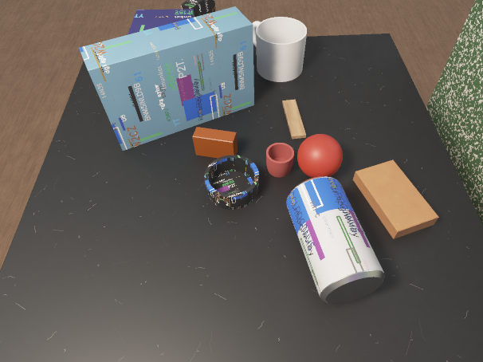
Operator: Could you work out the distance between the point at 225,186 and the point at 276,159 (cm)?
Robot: 8.0 cm
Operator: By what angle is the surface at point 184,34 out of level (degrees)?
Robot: 0°
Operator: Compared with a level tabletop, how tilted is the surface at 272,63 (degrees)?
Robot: 89°
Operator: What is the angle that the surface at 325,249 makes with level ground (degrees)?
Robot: 36°
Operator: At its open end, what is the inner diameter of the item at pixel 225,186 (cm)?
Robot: 5.8 cm
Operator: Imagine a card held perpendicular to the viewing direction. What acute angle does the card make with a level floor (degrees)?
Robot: 39°
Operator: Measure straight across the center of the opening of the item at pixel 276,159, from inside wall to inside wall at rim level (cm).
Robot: 3.0 cm
